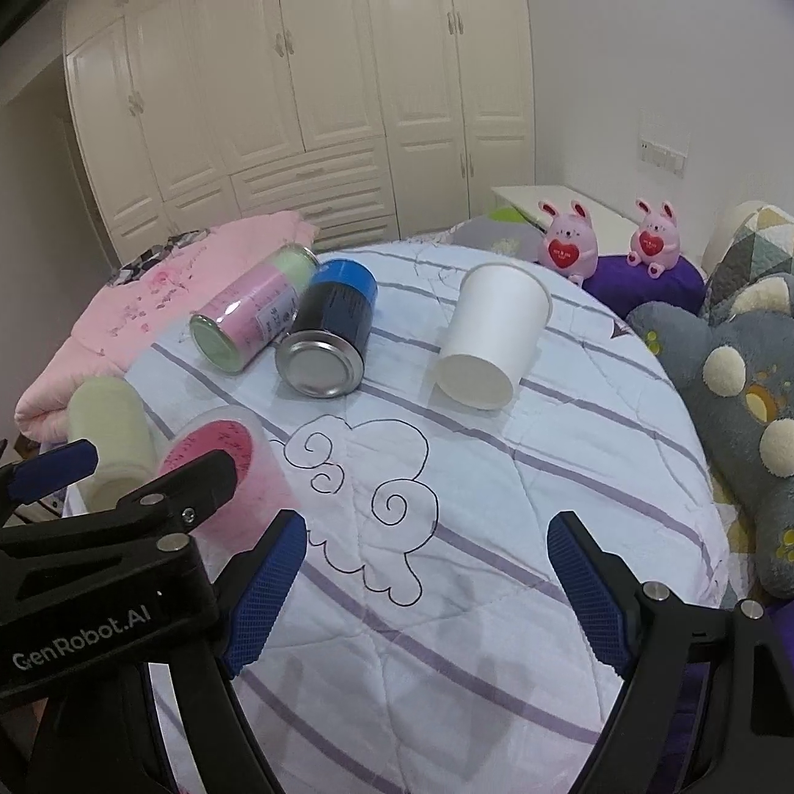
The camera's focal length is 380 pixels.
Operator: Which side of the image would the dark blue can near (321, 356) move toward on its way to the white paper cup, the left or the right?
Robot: right
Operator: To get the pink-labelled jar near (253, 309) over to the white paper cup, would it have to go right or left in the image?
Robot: right
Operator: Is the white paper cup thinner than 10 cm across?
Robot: yes
